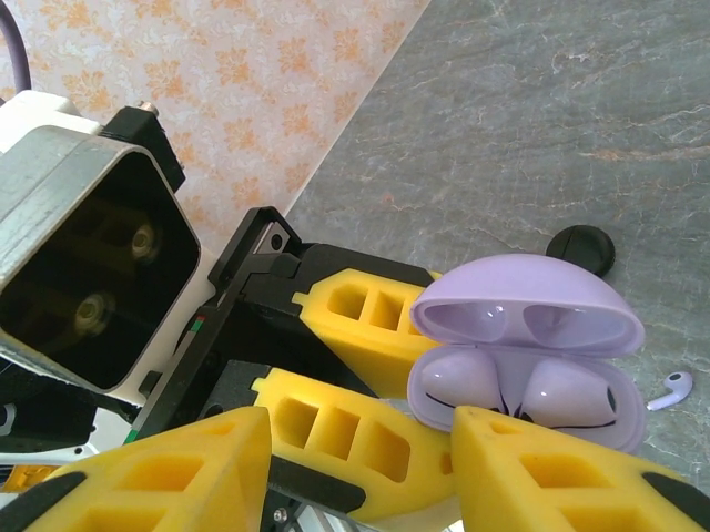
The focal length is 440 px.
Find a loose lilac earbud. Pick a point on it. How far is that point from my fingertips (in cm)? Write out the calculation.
Where the fingertips would meet: at (361, 425), depth ≈ 9.3 cm
Loose lilac earbud: at (671, 388), depth ≈ 27.1 cm
Ahead = object depth - fingertip depth = 27.1 - 9.3 = 17.8 cm
Right of the fingertips ≈ 19.7 cm
Down from the fingertips ≈ 4.5 cm
Total distance = sqrt(ahead^2 + right^2 + down^2) = sqrt(17.8^2 + 19.7^2 + 4.5^2) = 26.9 cm
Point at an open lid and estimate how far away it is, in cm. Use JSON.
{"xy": [527, 305], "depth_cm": 8.6}
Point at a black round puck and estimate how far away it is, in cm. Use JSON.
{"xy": [582, 246], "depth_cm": 33.2}
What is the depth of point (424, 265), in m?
0.450
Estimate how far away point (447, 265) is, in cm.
43.1
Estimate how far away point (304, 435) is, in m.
0.107
